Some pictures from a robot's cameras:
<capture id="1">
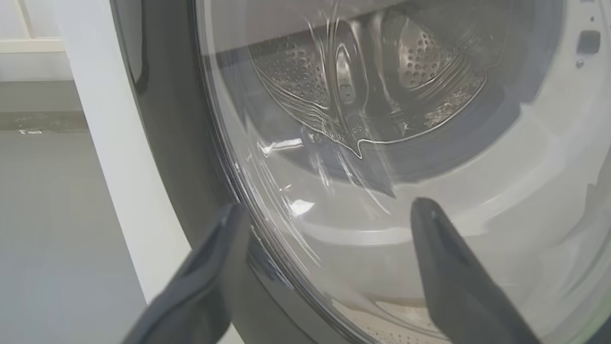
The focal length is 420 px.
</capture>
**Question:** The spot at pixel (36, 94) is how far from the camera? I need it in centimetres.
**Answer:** That's 115.2 centimeters.

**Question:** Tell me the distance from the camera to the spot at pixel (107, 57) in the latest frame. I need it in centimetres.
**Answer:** Estimated at 38.6 centimeters.

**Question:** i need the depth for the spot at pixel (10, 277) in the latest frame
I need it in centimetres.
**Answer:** Around 76.0 centimeters.

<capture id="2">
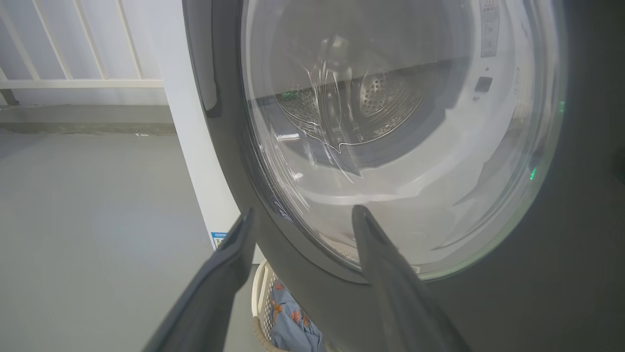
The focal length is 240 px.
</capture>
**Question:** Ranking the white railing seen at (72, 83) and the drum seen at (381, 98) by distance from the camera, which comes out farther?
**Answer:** The white railing is the farther one.

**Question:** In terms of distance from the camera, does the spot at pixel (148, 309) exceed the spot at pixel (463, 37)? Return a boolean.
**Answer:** True

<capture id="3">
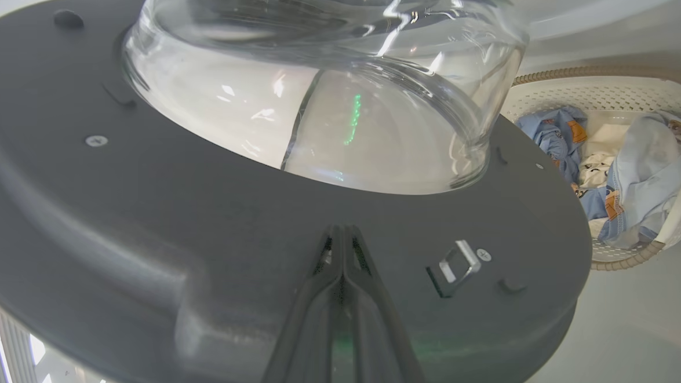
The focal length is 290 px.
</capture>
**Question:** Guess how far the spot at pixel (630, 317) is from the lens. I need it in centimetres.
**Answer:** About 40.9 centimeters.

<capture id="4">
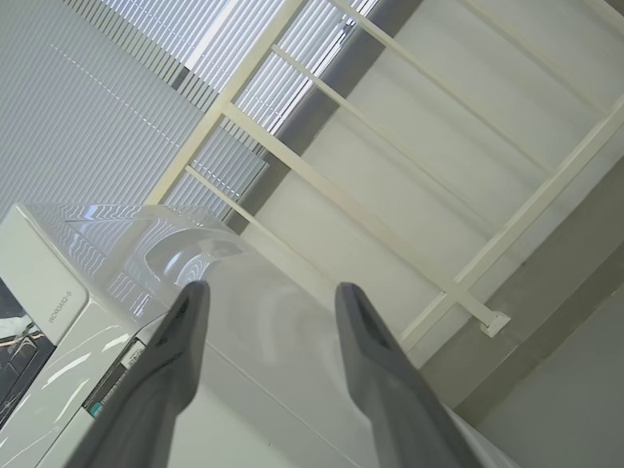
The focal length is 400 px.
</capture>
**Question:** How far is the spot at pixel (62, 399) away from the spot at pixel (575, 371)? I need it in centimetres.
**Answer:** About 103.6 centimeters, straight-line.

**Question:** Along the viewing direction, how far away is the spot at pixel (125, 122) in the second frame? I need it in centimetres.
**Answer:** The depth is 103.0 centimeters.

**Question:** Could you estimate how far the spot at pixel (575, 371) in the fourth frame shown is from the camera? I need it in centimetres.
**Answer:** Roughly 94.4 centimeters.

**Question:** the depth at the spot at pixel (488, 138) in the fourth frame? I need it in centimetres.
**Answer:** Looks like 102.4 centimeters.

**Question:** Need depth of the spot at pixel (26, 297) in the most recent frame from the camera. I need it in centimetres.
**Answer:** It's about 25.3 centimeters away.

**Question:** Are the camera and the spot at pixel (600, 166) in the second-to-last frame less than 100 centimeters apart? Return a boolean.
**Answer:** True

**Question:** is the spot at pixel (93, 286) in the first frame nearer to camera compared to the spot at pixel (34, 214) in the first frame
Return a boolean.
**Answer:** True

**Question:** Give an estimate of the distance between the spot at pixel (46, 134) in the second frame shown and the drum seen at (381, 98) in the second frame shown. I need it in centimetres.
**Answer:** I'd say 152.2 centimeters.

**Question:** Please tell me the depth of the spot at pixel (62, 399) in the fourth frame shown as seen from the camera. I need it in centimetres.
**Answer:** Roughly 23.6 centimeters from the viewpoint.

